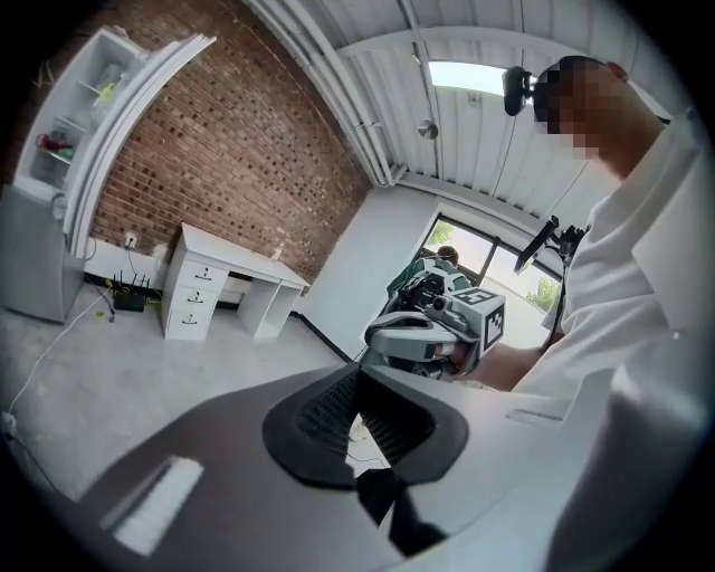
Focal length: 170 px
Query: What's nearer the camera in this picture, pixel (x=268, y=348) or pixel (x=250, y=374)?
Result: pixel (x=250, y=374)
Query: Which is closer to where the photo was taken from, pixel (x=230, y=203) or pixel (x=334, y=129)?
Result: pixel (x=230, y=203)
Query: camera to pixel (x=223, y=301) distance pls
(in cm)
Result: 160 centimetres
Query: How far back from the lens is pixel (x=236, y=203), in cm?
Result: 130 centimetres
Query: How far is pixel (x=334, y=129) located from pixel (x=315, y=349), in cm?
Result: 279 centimetres
